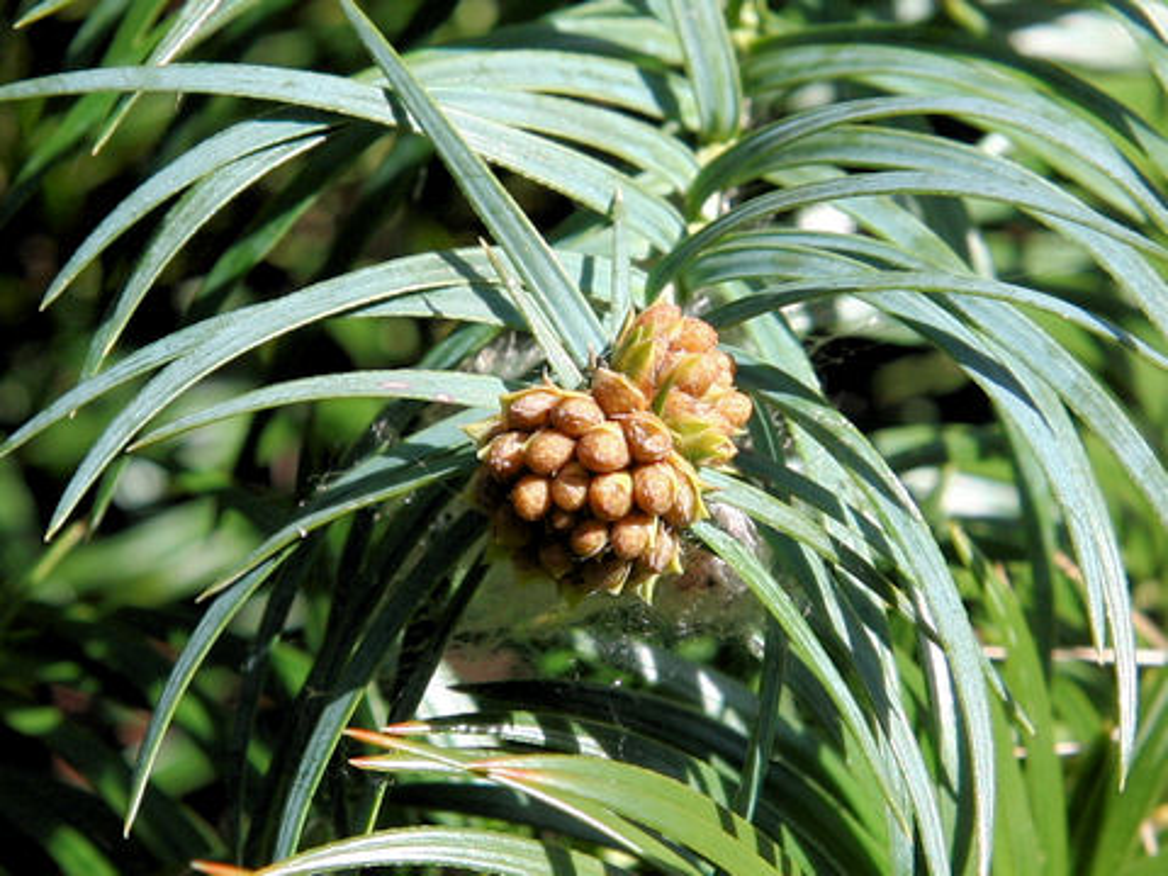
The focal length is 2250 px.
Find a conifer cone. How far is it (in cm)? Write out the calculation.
Pixel: (614, 458)
Edge pixels: (519, 565), (716, 332)
Apparent size = sqrt((716 - 519)^2 + (565 - 332)^2) = 305 px
Actual size: about 3.0 cm
Distance from the camera = focal length * actual size / apparent size = 2250 * 3.0 / 305 = 22.1 cm
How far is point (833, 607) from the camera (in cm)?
24.8
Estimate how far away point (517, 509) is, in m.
0.221
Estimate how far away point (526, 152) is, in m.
0.260
